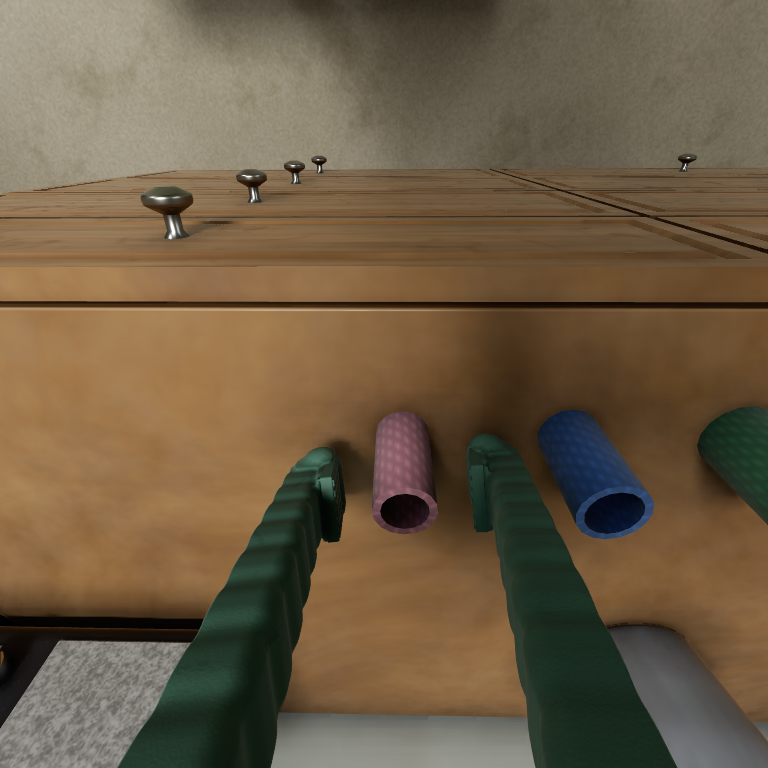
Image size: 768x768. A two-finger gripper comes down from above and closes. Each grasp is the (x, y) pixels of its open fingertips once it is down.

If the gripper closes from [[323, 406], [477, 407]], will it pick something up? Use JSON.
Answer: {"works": false, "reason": "misses"}

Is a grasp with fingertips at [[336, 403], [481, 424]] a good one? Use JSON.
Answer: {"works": false, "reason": "misses"}

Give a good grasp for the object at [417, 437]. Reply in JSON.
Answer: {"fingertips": [[355, 469], [452, 467]]}

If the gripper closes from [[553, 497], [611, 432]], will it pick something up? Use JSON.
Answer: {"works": true}

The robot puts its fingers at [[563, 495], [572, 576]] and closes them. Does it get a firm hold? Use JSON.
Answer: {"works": false, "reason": "finger_hits_object"}

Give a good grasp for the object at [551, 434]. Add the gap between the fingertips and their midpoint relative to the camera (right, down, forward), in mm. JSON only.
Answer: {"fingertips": [[537, 491], [642, 446]], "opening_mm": 58, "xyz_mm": [110, 46, 222]}

